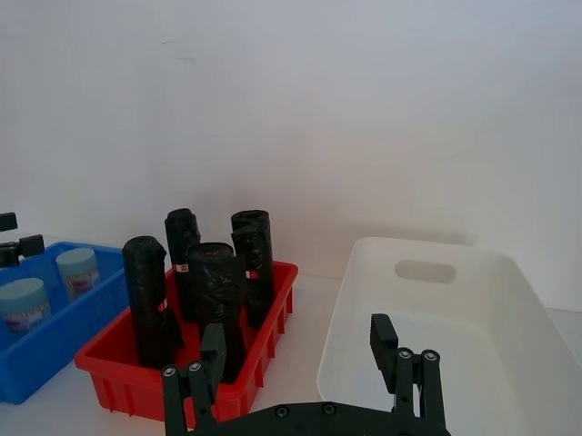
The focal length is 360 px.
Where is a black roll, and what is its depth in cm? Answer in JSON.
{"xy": [251, 226], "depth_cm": 42.7}
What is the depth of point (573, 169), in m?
0.453
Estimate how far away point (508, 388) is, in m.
0.379
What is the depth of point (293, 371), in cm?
42.2
